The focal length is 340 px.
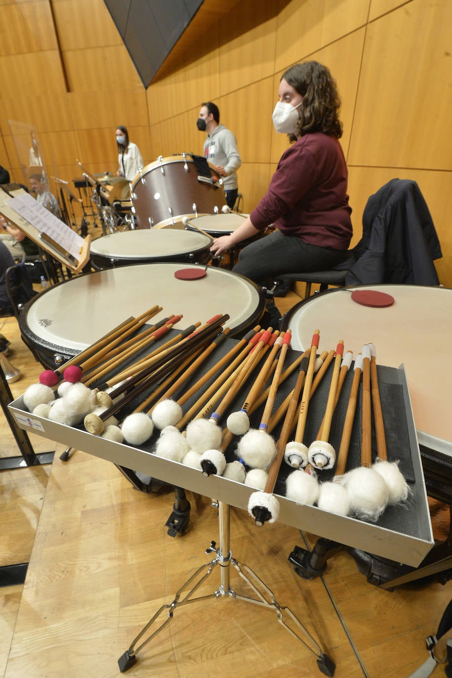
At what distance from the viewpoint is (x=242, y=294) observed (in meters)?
1.11

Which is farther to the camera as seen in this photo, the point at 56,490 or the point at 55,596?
the point at 56,490

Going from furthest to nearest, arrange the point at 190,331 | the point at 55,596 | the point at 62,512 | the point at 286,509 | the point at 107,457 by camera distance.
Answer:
the point at 62,512, the point at 55,596, the point at 190,331, the point at 107,457, the point at 286,509

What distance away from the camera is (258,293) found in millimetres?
1114

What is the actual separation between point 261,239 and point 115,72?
7.60 m

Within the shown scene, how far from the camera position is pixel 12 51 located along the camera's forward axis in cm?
657

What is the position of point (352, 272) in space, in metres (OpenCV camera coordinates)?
(0.54, -0.29, 1.46)

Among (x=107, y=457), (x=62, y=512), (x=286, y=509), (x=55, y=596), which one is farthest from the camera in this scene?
(x=62, y=512)

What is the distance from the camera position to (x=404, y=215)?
1360mm

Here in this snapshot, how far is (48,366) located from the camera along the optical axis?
92 centimetres

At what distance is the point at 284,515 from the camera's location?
43 cm

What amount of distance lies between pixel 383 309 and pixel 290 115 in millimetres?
1049

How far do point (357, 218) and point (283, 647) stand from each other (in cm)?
226

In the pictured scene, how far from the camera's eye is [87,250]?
1.28 m

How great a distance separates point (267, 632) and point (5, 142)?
9.00 meters

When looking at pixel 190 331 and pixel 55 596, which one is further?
pixel 55 596

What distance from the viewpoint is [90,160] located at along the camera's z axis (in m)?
7.36

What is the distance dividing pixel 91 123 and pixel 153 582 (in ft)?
27.8

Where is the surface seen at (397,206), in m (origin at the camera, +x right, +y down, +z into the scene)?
(0.68, -0.53, 1.34)

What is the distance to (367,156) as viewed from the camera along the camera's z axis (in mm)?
2098

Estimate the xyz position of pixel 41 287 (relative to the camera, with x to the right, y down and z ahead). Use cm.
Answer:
(-181, -50, 332)

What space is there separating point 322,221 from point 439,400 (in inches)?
42.2

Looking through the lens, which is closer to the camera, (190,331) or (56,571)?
(190,331)
